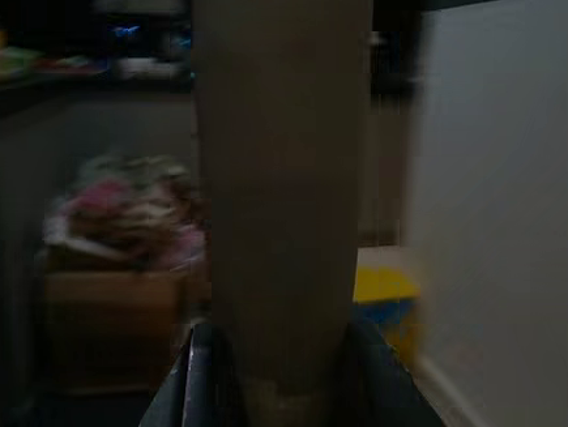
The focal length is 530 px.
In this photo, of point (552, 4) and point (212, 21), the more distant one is point (552, 4).
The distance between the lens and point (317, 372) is 3.4 in.
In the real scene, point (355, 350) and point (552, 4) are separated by 39.0 in, point to point.
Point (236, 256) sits 3.2 in from the camera.
